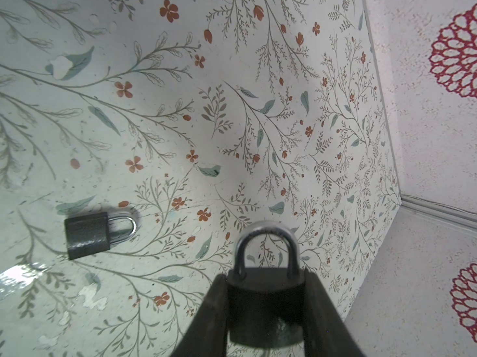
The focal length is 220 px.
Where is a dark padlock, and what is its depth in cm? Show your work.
Pixel: (265, 291)
Endpoints: (227, 284), (304, 284)
Size in the image = 304 − 227 = 77 px
Physical size ≈ 2.9 cm
Distance from the camera = focal length × physical size ÷ size in the image = 220 × 2.9 ÷ 77 = 8.3 cm
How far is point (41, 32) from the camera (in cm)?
15.3
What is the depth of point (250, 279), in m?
0.09
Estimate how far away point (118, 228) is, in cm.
20.5
